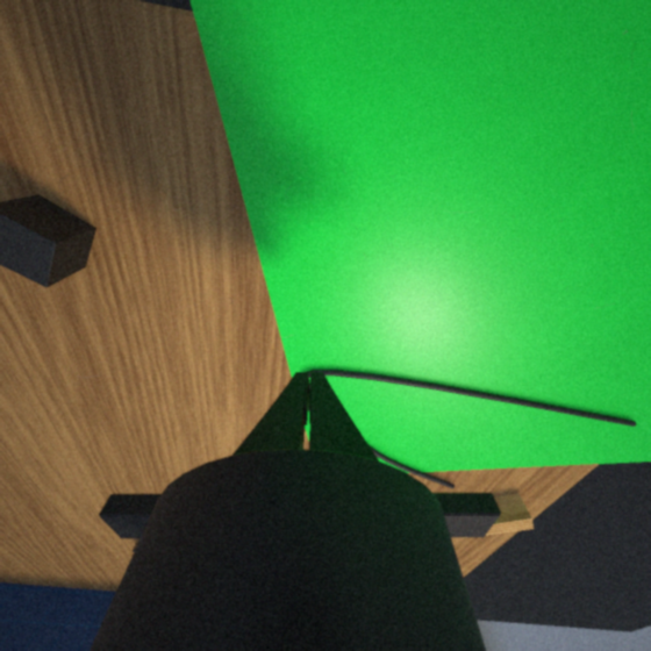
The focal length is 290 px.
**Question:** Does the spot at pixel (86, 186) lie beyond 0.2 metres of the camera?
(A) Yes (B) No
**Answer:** (B)

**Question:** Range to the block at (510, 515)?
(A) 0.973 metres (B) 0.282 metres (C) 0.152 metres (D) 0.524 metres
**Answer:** (B)

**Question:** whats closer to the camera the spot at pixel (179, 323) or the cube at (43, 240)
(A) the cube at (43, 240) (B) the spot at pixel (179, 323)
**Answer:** (A)

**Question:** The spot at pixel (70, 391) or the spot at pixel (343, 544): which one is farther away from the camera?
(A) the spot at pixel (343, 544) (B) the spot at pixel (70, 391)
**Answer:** (B)

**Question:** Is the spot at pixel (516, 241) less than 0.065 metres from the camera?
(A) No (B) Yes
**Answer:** (A)

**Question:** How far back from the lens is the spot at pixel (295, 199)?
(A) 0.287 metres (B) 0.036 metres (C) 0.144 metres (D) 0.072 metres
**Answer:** (C)

